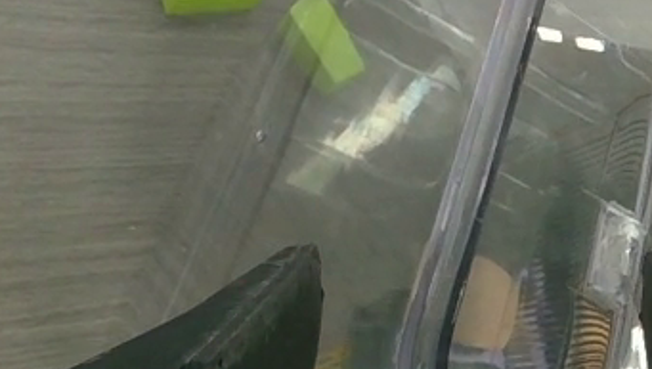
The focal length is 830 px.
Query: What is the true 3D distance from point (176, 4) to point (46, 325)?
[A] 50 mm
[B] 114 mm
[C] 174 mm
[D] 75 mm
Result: C
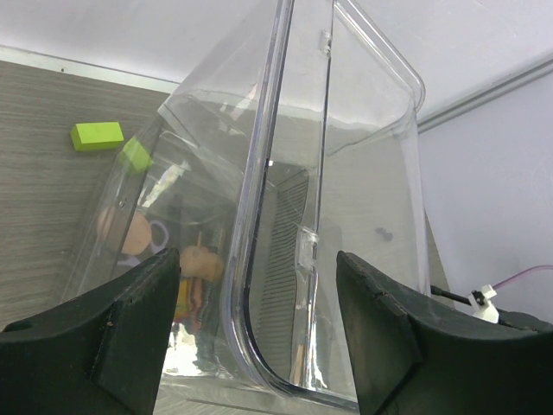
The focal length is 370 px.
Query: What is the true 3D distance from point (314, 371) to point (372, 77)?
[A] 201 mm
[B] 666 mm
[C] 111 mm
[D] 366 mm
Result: A
